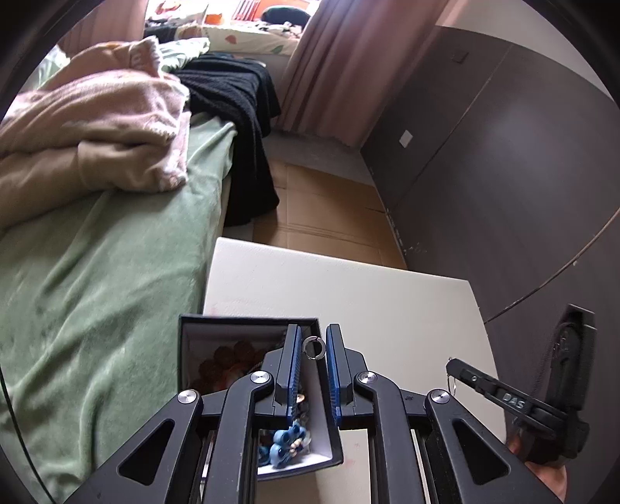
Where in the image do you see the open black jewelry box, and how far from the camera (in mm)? (248, 320), 165 millimetres
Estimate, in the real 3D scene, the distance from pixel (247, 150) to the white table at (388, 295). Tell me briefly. Roughly 496 millimetres in a straight line.
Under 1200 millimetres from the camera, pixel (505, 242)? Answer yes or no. Yes.
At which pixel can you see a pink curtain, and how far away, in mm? (349, 66), 990 millimetres
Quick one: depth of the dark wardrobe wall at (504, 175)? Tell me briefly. Somewhere near 576 millimetres.
